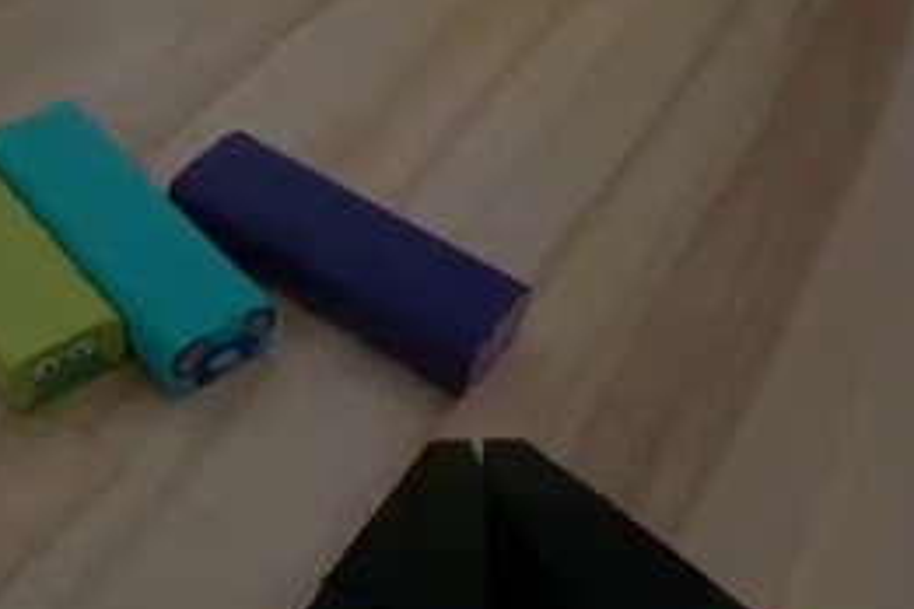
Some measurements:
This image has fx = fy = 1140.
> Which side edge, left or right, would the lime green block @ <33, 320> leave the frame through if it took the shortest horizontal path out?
left
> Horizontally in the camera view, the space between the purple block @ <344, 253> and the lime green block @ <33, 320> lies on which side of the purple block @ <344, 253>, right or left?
left
